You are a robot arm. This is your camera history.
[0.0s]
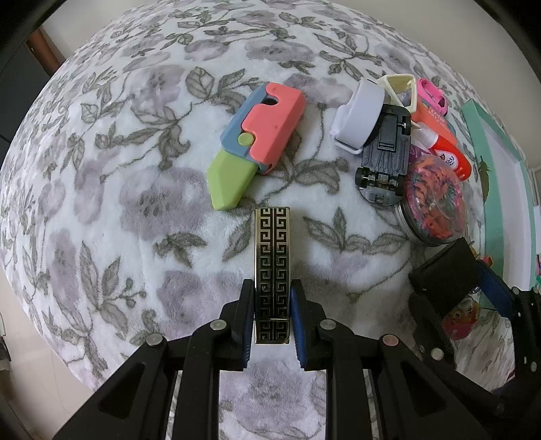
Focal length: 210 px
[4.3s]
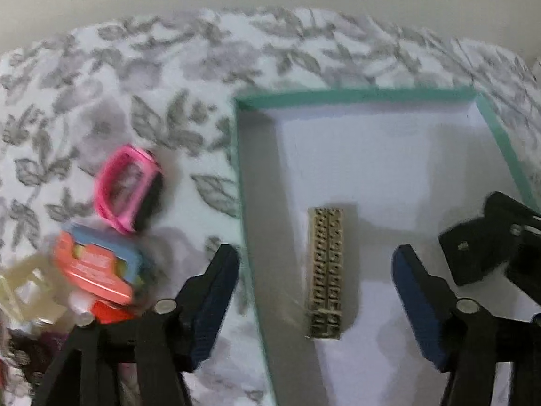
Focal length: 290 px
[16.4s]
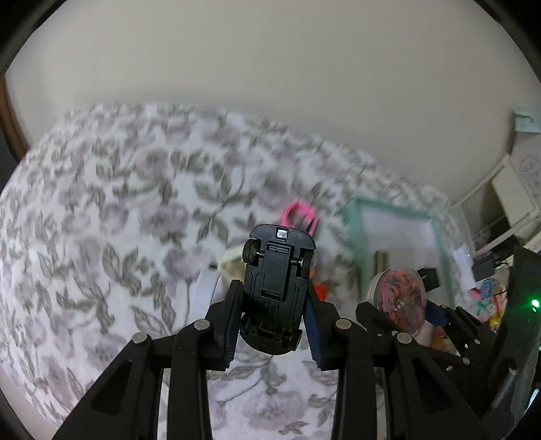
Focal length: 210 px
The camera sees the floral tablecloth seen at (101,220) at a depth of 23.4 cm.
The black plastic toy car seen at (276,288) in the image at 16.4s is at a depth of 10.1 cm.
